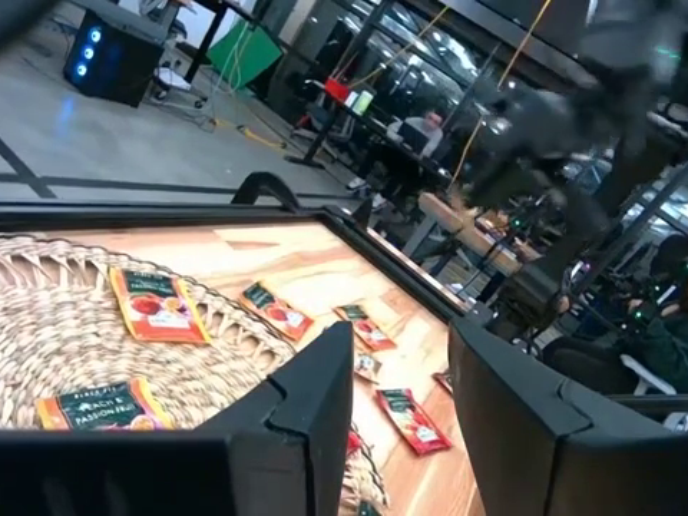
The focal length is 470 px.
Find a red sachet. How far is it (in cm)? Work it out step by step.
Location: (422, 435)
Opposite edges: (387, 390), (436, 451)
Size in the image = √((436 − 387)² + (451 − 390)²) = 78 px
True size ≈ 7.3 cm
Depth = focal length × true size / size in the image = 470 × 7.3 / 78 = 44.0 cm
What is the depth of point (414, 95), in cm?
369.4
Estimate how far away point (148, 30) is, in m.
3.212
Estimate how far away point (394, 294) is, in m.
0.741
